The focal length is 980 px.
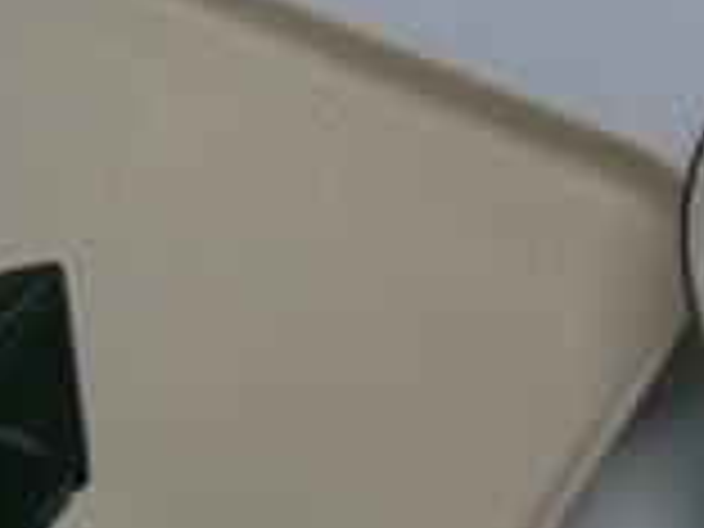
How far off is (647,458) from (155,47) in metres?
0.19

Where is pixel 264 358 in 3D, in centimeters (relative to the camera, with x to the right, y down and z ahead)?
(-1.9, 2.1, 22.6)

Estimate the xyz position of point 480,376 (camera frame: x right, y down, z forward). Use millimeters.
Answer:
(29, 25, 213)

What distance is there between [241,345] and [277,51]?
101mm

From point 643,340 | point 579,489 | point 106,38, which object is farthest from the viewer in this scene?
point 106,38

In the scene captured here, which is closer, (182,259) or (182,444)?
(182,444)

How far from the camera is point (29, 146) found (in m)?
0.28

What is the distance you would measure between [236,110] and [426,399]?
0.354ft

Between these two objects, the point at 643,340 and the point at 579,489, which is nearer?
the point at 579,489

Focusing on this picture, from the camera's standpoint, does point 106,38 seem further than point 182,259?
Yes

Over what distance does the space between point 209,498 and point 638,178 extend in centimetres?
12.2

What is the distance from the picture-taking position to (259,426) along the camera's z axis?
0.22 m

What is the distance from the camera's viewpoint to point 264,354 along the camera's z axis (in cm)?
22.7

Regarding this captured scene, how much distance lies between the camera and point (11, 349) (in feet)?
0.26

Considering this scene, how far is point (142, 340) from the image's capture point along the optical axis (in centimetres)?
23.5

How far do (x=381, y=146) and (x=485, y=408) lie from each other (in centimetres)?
8.3

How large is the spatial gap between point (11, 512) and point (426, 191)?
0.583 feet

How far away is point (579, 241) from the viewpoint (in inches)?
9.06

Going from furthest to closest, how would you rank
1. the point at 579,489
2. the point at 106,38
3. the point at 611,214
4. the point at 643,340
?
the point at 106,38, the point at 611,214, the point at 643,340, the point at 579,489

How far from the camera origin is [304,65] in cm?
28.4

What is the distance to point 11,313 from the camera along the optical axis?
0.08 metres

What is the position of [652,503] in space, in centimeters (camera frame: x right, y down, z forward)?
(6.0, 4.8, 19.1)

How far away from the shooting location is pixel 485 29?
0.942 feet
